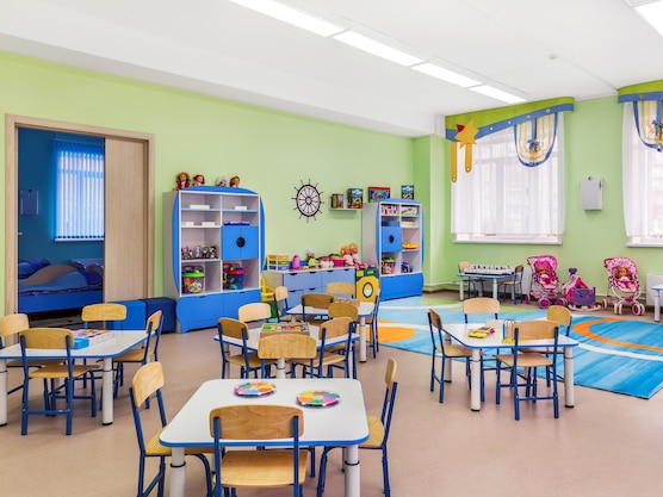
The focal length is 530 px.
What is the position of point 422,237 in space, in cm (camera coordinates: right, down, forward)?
(197, -23, 1144)

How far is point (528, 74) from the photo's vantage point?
847 cm

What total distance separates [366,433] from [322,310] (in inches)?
135

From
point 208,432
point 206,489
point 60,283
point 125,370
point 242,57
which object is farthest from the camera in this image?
point 60,283

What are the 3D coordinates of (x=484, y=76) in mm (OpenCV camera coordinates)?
(2458, -2753, 8457)

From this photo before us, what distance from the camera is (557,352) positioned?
4.46m

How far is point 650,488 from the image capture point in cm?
307

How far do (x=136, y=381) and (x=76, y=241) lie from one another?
9742mm

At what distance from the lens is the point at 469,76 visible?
8292mm

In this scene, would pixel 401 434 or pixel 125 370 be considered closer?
pixel 401 434

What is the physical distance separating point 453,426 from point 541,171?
299 inches

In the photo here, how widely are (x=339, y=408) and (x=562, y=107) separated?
29.9 ft

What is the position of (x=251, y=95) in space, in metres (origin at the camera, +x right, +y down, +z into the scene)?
(-1.25, -2.37, 8.30)

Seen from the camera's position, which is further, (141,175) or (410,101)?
(410,101)

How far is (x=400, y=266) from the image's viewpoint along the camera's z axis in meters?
11.2

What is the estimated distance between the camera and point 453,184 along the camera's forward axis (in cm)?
1176

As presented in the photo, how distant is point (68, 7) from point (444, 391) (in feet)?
19.3

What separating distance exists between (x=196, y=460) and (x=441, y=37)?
227 inches

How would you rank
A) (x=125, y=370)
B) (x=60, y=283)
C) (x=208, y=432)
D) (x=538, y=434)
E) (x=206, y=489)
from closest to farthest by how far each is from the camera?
(x=208, y=432), (x=206, y=489), (x=538, y=434), (x=125, y=370), (x=60, y=283)

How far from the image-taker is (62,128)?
6.93 metres

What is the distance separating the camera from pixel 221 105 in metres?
8.59

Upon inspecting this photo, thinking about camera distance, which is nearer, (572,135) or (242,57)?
(242,57)

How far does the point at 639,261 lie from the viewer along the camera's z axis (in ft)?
30.2
